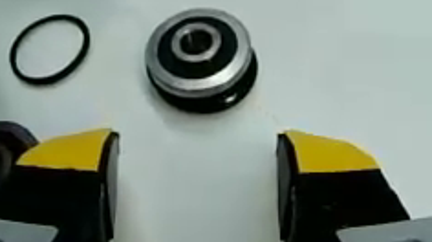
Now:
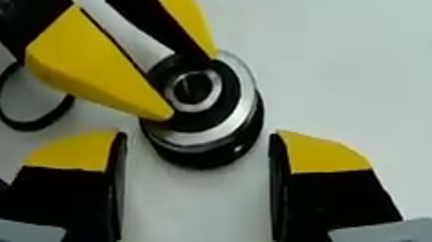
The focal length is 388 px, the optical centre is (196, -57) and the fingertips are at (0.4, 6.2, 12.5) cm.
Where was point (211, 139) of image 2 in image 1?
[209, 85]
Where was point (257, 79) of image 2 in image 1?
[250, 40]
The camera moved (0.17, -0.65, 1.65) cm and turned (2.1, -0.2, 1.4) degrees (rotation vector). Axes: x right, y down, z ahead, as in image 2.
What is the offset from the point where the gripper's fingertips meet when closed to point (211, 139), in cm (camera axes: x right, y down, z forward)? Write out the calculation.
In image 1: (209, 85)
Lens distortion: too large to triangulate
Depth by eye ≈ 10.9 cm
Right of the camera ≈ 0.5 cm
Down from the camera ≈ 6.0 cm
From the fingertips = (right, down, depth) - fingertips = (0.5, 6.0, 10.9) - (0.4, 6.2, 12.5) = (0.1, -0.2, -1.6) cm
Between the fingers? yes
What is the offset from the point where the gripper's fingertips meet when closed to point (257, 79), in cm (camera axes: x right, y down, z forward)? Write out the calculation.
In image 1: (250, 40)
Lens distortion: too large to triangulate
Depth by eye ≈ 14.6 cm
Right of the camera ≈ 2.4 cm
Down from the camera ≈ 5.4 cm
From the fingertips = (right, down, depth) - fingertips = (2.4, 5.4, 14.6) - (0.4, 6.2, 12.5) = (2.0, -0.8, 2.1) cm
Between the fingers? no
